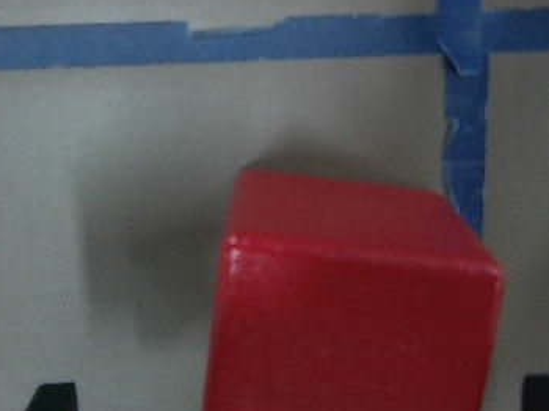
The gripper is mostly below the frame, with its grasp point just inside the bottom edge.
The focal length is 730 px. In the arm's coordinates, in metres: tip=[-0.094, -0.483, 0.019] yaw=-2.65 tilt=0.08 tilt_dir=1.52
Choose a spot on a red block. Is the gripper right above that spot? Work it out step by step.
Red block: pixel (352, 338)
Where the gripper would land: (294, 394)
Error right in the picture ≈ 0.009 m
Error up in the picture ≈ 0.029 m
Picture right, in the arm's axes = (cos(yaw), sin(yaw)) = (cos(-2.65), sin(-2.65)) = (-0.882, -0.472)
Picture up, in the arm's axes = (-sin(yaw), cos(yaw)) = (0.472, -0.882)
Move = error right * picture right + error up * picture up = 0.009 * (-0.882, -0.472) + 0.029 * (0.472, -0.882) = (0.006, -0.030) m
Goal = tip + move = (-0.094, -0.483) + (0.006, -0.030) = (-0.088, -0.513) m
Length of the move = sqrt(0.006^2 + (-0.030)^2) = 0.031 m
Lined up (within 0.02 m)? 0.031 >= 0.02, so no
